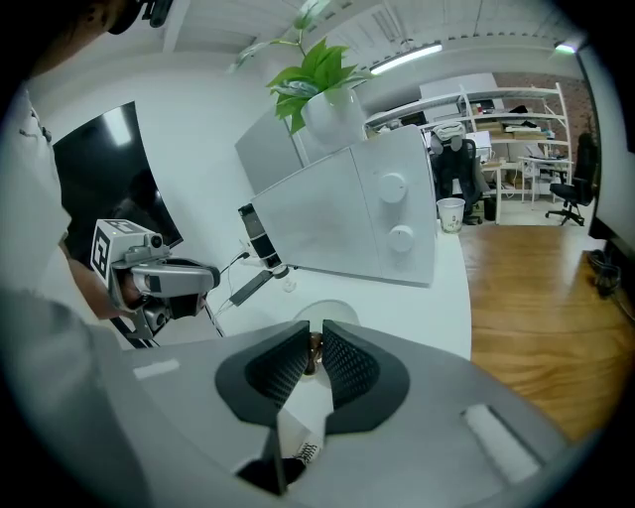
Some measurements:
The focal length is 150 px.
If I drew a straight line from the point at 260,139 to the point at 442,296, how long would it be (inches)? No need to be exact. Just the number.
44
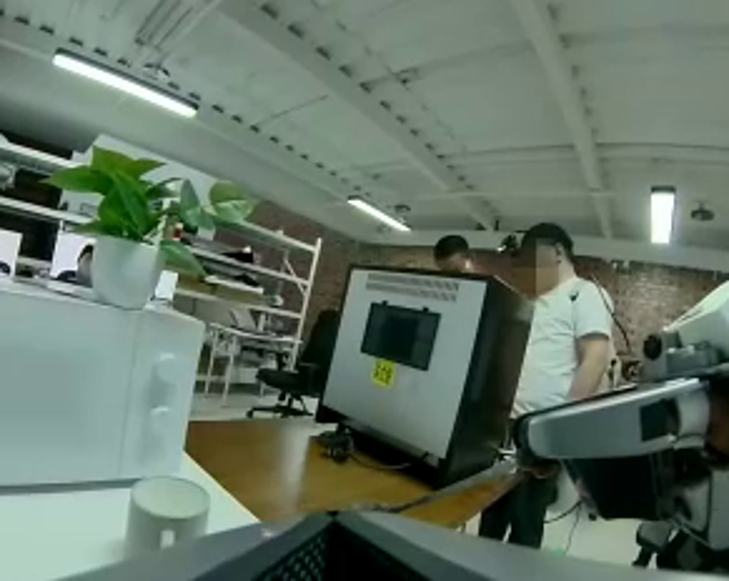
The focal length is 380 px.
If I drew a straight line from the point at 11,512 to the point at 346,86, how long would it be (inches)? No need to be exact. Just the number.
127
